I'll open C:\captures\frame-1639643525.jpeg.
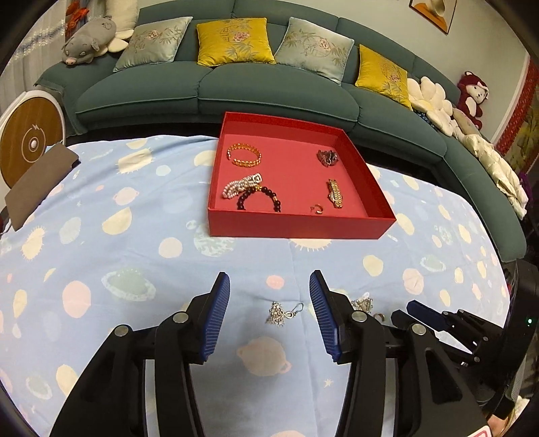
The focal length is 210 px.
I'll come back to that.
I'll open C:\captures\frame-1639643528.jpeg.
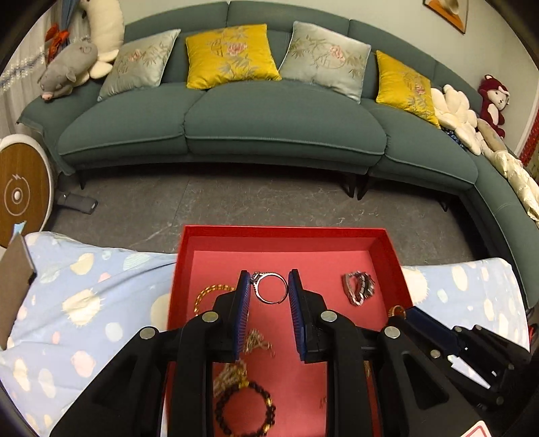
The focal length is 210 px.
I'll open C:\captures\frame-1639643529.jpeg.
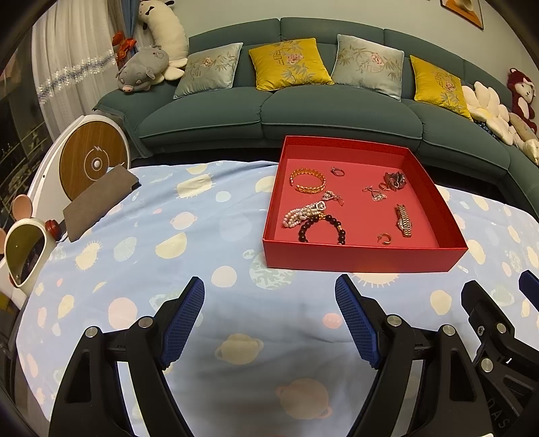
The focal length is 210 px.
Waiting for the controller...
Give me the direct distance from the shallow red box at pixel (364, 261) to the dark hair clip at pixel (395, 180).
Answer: 20.5 cm.
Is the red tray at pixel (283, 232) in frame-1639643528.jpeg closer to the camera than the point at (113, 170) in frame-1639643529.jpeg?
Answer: Yes.
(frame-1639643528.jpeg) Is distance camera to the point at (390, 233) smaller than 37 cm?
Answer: No.
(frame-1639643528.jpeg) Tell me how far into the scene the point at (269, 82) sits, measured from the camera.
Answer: 74.6 cm.
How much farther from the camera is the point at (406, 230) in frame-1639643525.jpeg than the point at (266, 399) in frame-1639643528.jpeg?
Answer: 16.2 cm.
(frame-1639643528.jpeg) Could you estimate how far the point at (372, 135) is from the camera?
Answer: 61.8 cm.
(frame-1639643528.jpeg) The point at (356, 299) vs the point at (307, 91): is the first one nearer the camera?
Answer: Yes.
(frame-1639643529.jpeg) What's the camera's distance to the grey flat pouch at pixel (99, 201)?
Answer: 33.6 cm.
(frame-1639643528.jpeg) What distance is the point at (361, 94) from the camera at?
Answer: 85.8 cm.
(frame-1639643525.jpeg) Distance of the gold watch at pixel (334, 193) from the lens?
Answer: 31.1 cm.
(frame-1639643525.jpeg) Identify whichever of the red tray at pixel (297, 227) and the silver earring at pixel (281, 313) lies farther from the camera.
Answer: The red tray.
